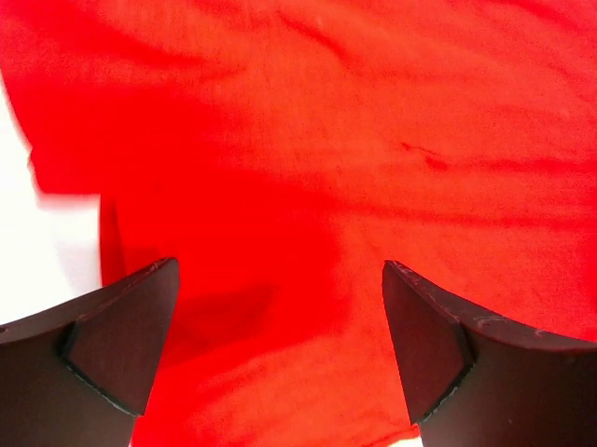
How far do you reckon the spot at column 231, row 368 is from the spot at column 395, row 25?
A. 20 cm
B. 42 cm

A. 20 cm

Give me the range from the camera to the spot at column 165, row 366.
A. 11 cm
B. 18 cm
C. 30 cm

B. 18 cm

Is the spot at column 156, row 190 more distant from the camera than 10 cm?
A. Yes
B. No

A. Yes

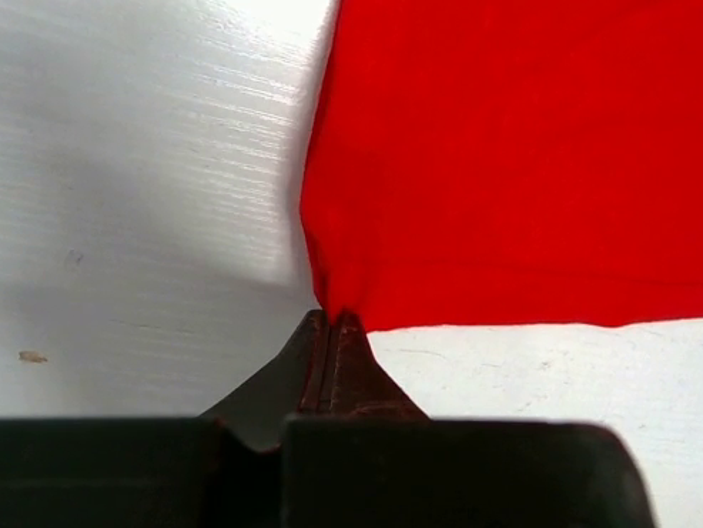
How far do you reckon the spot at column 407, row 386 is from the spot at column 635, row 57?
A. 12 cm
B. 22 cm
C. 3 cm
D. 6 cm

A. 12 cm

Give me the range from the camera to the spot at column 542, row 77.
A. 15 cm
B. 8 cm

A. 15 cm

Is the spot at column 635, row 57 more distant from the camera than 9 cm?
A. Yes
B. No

A. Yes

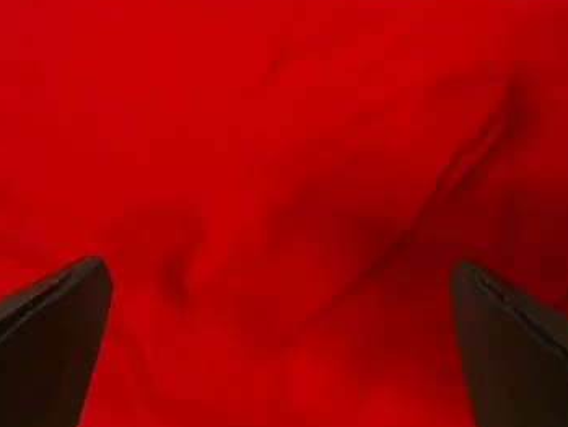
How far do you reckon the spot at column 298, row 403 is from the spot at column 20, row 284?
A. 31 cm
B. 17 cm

B. 17 cm

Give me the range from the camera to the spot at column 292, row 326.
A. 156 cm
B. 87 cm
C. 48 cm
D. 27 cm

D. 27 cm

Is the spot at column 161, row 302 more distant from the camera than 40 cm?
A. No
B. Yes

A. No

